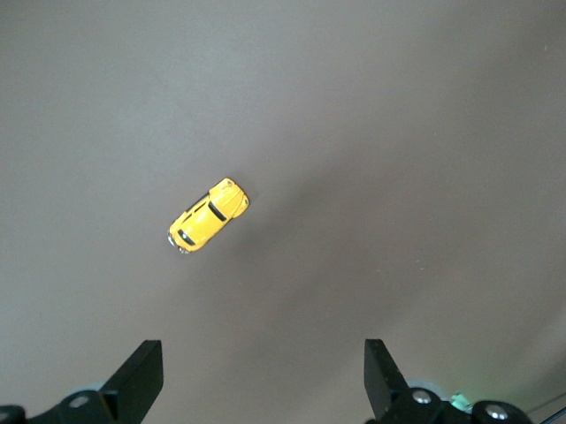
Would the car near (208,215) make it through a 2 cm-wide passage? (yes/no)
No
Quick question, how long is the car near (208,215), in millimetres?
The object referred to as the car near (208,215) is roughly 111 mm long.
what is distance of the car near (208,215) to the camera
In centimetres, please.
The range from the camera to the car near (208,215) is 41.6 cm.
